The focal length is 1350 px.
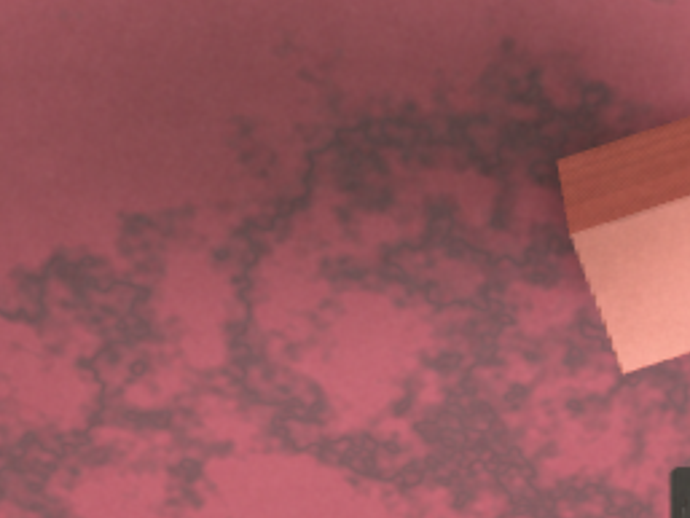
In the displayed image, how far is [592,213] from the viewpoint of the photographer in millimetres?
205

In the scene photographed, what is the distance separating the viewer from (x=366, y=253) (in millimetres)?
237

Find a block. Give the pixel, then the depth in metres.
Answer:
(667, 242), 0.201 metres

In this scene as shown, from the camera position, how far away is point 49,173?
0.23 m

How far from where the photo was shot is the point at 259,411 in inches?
10.02

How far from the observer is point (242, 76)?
0.730ft

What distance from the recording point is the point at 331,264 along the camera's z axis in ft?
0.78

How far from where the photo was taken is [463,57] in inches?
8.59
